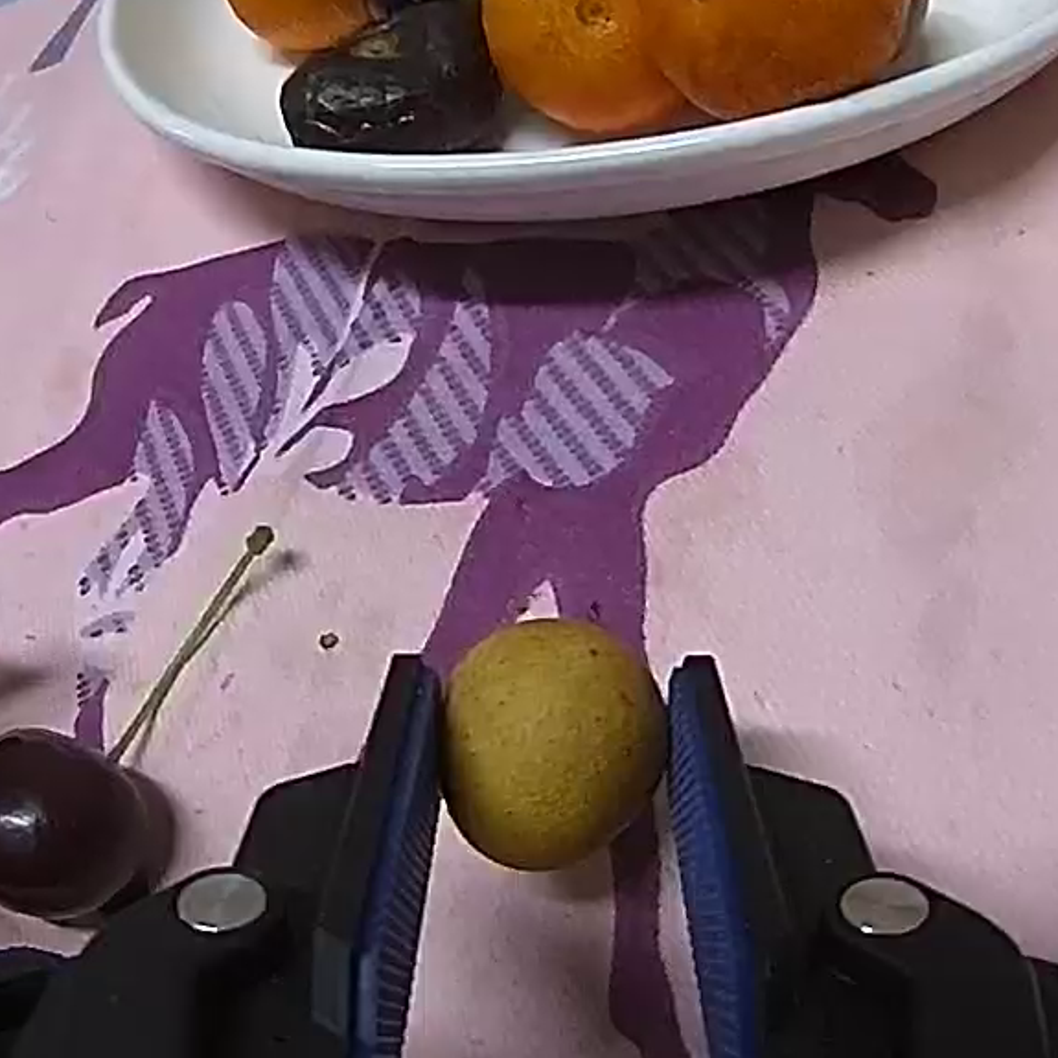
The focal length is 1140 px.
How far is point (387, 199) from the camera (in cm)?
18.4
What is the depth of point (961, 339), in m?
0.17
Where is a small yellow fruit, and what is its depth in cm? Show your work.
Location: (551, 740)
Edges: (554, 617), (554, 873)
Span in the image = 873 - 617 = 256 px
True span ~ 2.7 cm
Depth = focal length * true span / span in the image = 1140 * 2.7 / 256 = 12.0 cm
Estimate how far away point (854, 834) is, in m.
0.09
